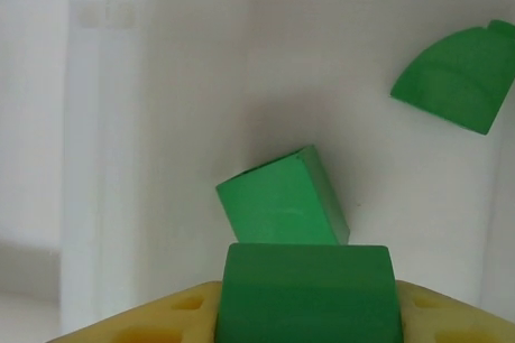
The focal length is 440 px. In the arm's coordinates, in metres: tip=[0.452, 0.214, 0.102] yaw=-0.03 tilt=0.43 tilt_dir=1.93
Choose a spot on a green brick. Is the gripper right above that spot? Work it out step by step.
Green brick: at (306, 327)
Where the gripper would land: (307, 305)
Gap right in the picture ≈ 0.003 m
Gap up in the picture ≈ 0.005 m (measured parallel to the ground, though from here the point appears below the landing spot)
Picture right, in the arm's axes = (cos(yaw), sin(yaw)) = (cos(-0.03), sin(-0.03)) = (1.000, -0.030)
Picture up, in the arm's axes = (-sin(yaw), cos(yaw)) = (0.030, 1.000)
Move = gap right × picture right + gap up × picture up = 0.003 × (1.000, -0.030) + 0.005 × (0.030, 1.000) = (0.003, 0.005) m
Target = tip + move = (0.452, 0.214) + (0.003, 0.005) = (0.455, 0.219) m
Length of the move = √(0.003² + 0.005²) = 0.006 m
Lined up (within 0.02 m)? 0.006 < 0.02, so yes
